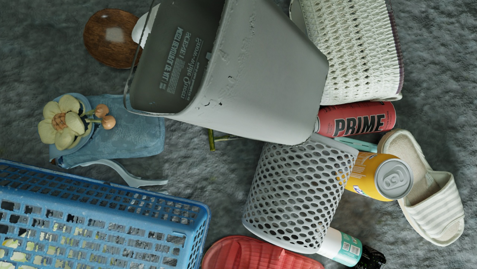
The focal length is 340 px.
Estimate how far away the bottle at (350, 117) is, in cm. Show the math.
Opposite edges: (315, 123), (395, 113)
Physical size across the line of sight ~ 15.4 cm
Size in pixels = sqrt((395 - 315)**2 + (123 - 113)**2) = 81 px
Distance = focal length * physical size / size in pixels = 340 * 15.4 / 81 = 64.6 cm
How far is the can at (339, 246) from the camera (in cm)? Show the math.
Opposite edges: (323, 240), (361, 257)
Physical size across the line of sight ~ 7.9 cm
Size in pixels = sqrt((361 - 323)**2 + (257 - 240)**2) = 42 px
Distance = focal length * physical size / size in pixels = 340 * 7.9 / 42 = 64.0 cm
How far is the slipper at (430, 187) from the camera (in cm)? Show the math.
Opposite edges: (398, 128), (446, 246)
Physical size across the line of sight ~ 24.9 cm
Size in pixels = sqrt((446 - 398)**2 + (246 - 128)**2) = 127 px
Distance = focal length * physical size / size in pixels = 340 * 24.9 / 127 = 66.7 cm
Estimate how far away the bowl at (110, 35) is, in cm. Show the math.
Opposite edges: (113, 8), (113, 67)
Physical size across the line of sight ~ 10.6 cm
Size in pixels = 67 - 8 = 59 px
Distance = focal length * physical size / size in pixels = 340 * 10.6 / 59 = 61.1 cm
